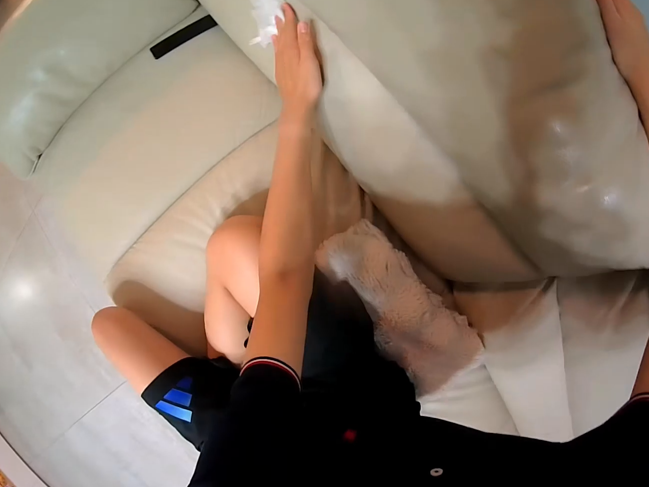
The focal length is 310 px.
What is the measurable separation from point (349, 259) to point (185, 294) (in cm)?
31.3

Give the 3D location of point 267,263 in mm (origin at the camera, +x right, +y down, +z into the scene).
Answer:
(-73, 26, 393)

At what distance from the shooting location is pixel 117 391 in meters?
0.957

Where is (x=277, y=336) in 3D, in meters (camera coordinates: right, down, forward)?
(-0.054, 0.107, 0.343)

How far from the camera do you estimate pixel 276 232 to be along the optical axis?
0.398 meters

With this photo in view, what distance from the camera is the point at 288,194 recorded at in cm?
40.4

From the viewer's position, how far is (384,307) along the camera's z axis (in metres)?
0.517

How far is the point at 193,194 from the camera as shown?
53.3 cm

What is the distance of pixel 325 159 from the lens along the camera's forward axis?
1.815 ft

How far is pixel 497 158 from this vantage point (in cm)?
27.0

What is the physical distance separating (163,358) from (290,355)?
0.280m

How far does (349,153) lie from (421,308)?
0.287 m

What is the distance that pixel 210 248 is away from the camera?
19.19 inches

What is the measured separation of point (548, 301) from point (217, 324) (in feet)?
1.919

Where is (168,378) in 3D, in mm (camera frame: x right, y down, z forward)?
(-268, 236, 449)

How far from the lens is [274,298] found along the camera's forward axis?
1.214 feet

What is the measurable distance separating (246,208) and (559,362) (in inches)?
26.33
